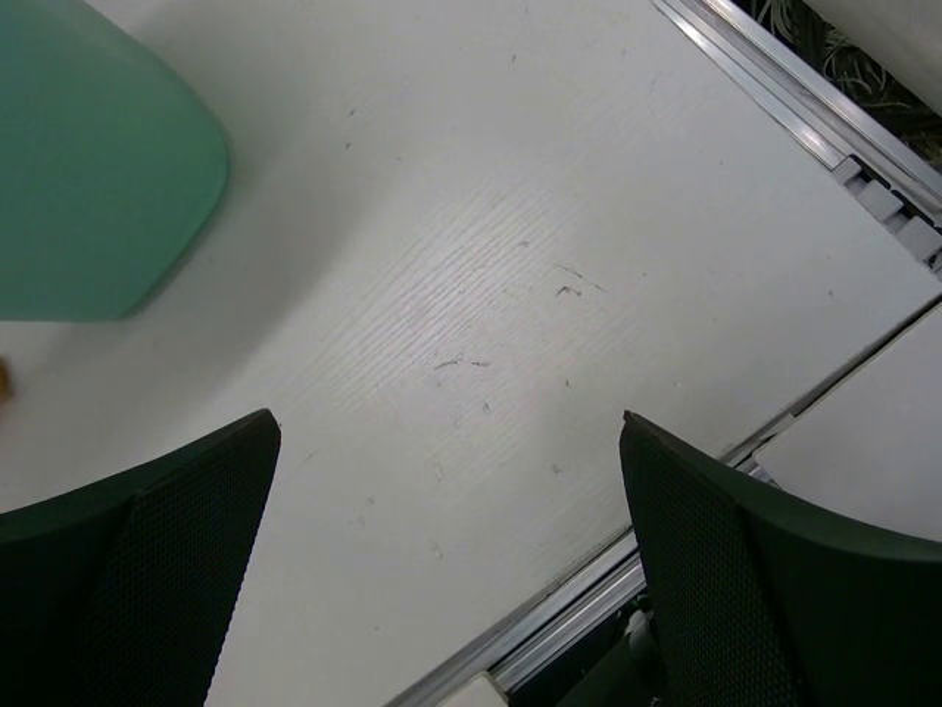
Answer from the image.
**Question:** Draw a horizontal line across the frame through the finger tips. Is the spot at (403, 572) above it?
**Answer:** no

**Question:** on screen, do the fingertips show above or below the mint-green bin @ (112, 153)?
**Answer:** below

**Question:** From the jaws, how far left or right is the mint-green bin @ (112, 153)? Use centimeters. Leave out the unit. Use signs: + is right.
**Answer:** -19.1

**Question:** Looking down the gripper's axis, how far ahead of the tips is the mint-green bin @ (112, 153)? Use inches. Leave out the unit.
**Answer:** 8.0

